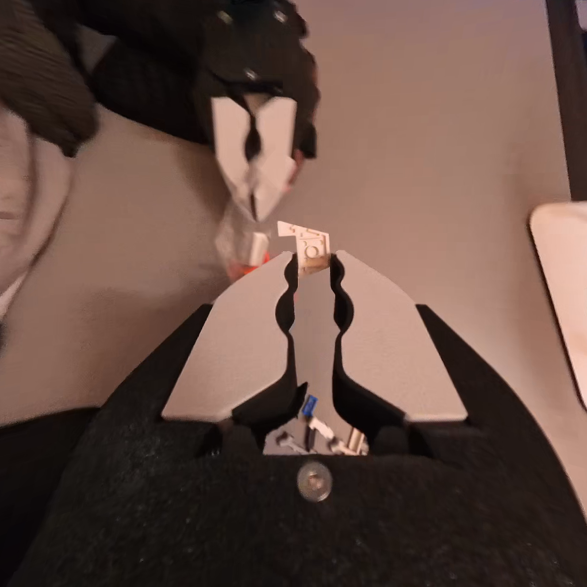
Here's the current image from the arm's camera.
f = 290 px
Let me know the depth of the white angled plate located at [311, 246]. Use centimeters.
13.9 centimeters

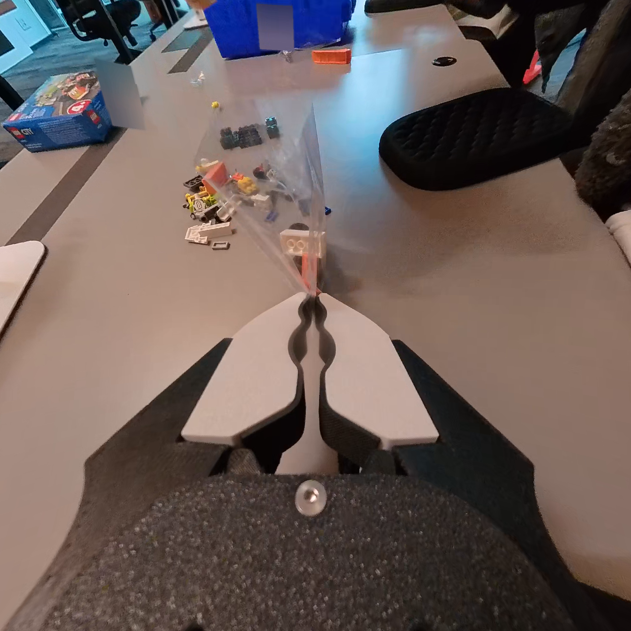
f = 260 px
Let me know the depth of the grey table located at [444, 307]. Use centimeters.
19.8 centimeters

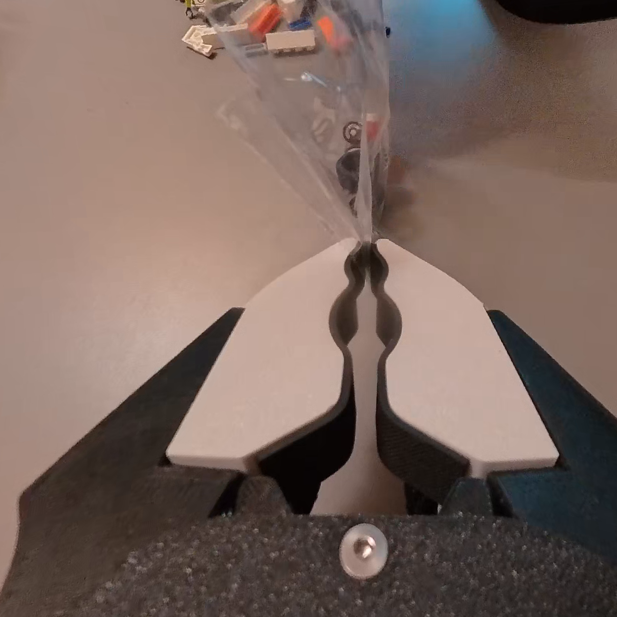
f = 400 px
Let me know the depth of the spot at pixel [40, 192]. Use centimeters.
25.6 centimeters

